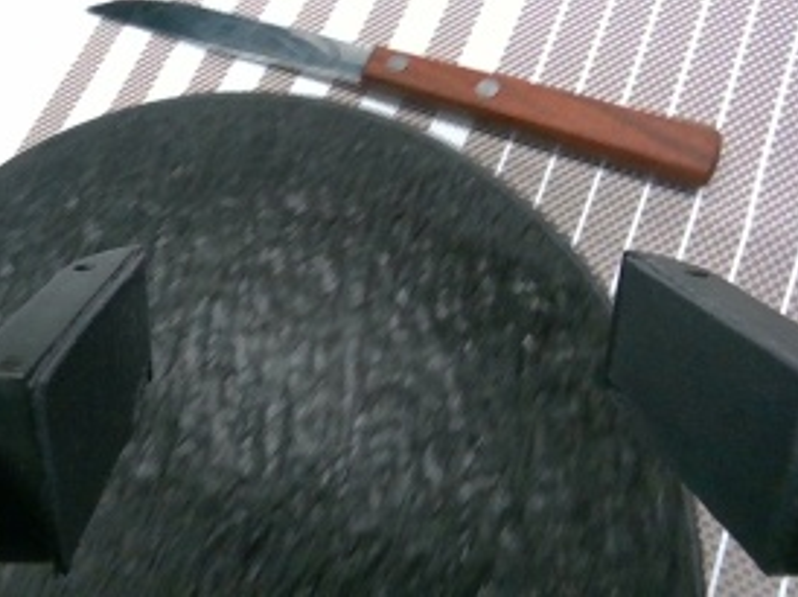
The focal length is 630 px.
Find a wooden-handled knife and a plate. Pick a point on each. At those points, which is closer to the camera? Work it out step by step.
Wooden-handled knife: at (432, 80), depth ~ 18.4 cm
Plate: at (286, 380), depth ~ 15.6 cm
Comparison: 15.6 < 18.4
Answer: plate
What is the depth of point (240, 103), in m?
0.172
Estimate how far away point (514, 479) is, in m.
0.138
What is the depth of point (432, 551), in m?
0.137
